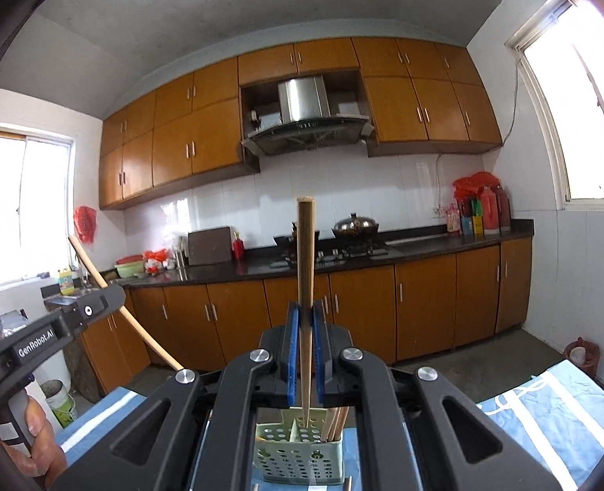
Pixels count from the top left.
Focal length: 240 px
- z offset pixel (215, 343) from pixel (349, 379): 1.4 m
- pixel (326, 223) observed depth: 1.9 m
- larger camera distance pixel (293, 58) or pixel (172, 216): pixel (172, 216)
